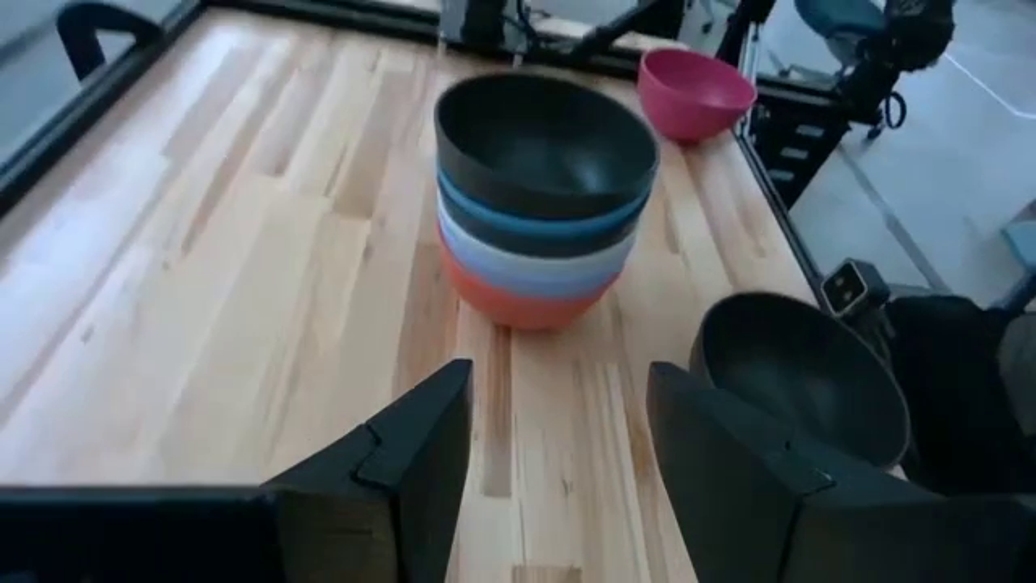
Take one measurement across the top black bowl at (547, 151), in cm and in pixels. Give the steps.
Physical span ≈ 14.8 cm
Edges: (437, 146), (656, 146)
Span in the image = 656 − 437 = 219 px
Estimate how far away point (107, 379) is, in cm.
34.5
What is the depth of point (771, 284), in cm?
54.0
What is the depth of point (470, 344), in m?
0.42
